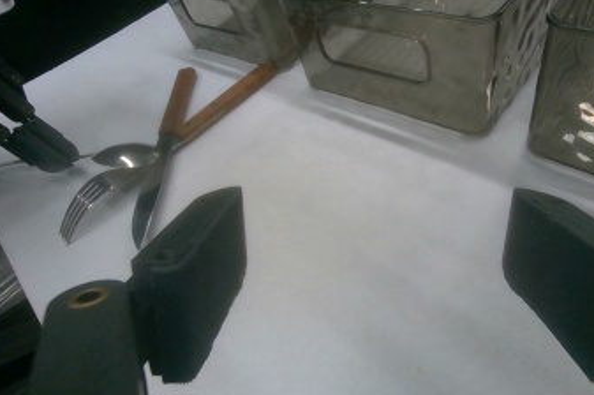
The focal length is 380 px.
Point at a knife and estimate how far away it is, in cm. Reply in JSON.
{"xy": [177, 134], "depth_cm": 29.3}
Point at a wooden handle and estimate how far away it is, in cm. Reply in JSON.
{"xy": [263, 73], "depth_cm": 32.5}
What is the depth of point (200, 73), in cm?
36.8
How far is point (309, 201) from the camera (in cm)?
23.0
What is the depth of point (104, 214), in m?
0.264
